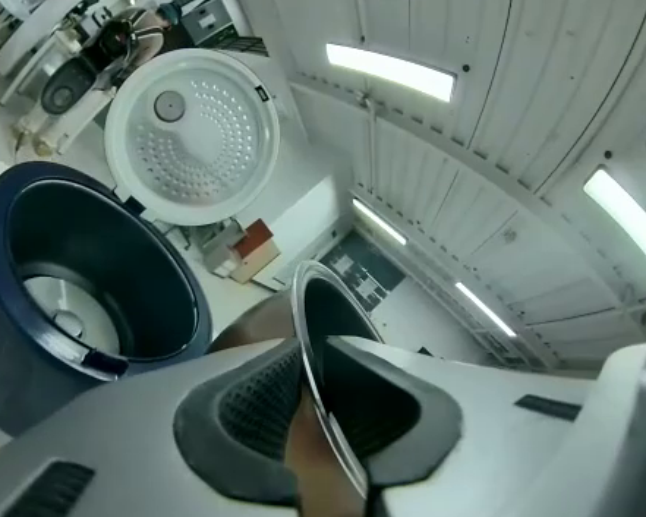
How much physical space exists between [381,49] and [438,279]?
386.0cm

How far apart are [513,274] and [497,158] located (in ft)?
5.58

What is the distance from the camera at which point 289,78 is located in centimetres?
262.0

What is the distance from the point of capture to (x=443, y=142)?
1.81 metres

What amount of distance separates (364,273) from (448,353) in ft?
8.39

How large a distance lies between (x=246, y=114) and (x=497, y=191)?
217.6cm

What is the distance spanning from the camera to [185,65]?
0.645ft

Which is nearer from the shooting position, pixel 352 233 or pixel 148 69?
pixel 148 69

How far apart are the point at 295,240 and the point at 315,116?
2279 mm

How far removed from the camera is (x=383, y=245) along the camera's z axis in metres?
4.85

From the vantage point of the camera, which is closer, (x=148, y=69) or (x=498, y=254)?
(x=148, y=69)

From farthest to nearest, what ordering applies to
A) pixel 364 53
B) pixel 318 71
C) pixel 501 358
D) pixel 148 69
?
pixel 501 358 → pixel 318 71 → pixel 364 53 → pixel 148 69

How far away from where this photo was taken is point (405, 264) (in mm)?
4757

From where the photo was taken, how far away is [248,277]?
11.933 feet

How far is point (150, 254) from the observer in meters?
0.27

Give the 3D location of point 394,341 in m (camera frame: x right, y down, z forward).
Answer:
(1.533, 1.809, 4.596)

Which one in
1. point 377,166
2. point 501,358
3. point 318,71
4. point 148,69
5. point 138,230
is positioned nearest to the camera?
point 148,69

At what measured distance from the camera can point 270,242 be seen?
339.4 centimetres

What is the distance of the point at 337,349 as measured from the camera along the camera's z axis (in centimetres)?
9.8

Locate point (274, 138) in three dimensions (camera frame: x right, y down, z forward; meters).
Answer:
(-0.081, -0.203, 0.334)

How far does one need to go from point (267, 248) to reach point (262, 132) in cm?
322.0

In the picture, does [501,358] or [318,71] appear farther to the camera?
[501,358]

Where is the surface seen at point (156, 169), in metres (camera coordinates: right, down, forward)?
(-0.245, -0.125, 0.256)
